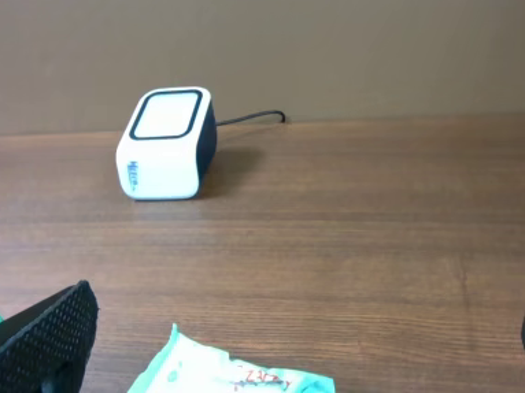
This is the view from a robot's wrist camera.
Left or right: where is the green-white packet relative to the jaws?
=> left
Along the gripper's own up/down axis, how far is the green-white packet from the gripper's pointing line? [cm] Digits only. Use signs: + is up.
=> -15.3
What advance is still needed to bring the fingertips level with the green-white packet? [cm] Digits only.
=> 10.8
